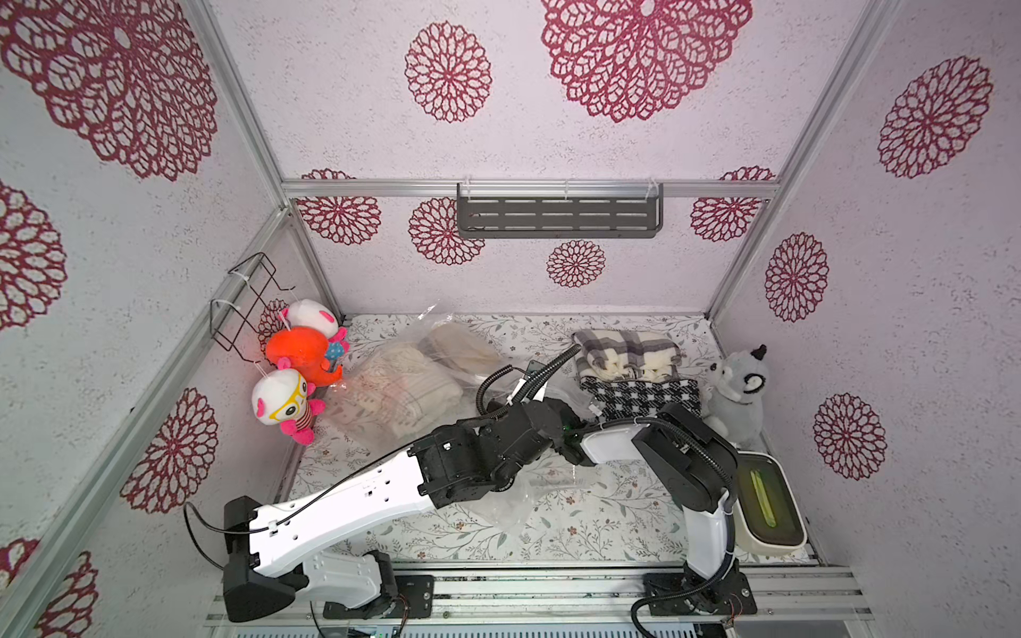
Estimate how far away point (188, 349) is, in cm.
66.7
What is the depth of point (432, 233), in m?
1.061
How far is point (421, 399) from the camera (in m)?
0.931
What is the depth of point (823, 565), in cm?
83.4
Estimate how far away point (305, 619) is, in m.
0.733
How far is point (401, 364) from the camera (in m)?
0.999
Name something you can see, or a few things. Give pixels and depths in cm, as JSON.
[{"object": "grey cream plaid scarf", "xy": [639, 355], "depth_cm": 105.9}, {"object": "red orange plush toy", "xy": [306, 349], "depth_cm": 89.0}, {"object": "white plush doll with glasses", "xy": [279, 397], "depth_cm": 81.1}, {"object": "black wire basket", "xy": [249, 292], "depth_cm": 80.6}, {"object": "white pink plush toy", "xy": [311, 312], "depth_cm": 95.8}]
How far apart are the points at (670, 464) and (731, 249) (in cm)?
83.2
